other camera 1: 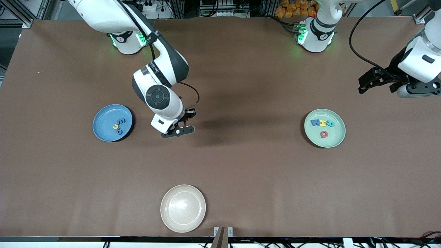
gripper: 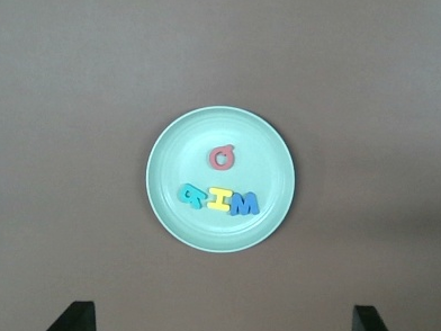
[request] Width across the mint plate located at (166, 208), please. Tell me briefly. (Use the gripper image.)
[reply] roughly 20.0 cm
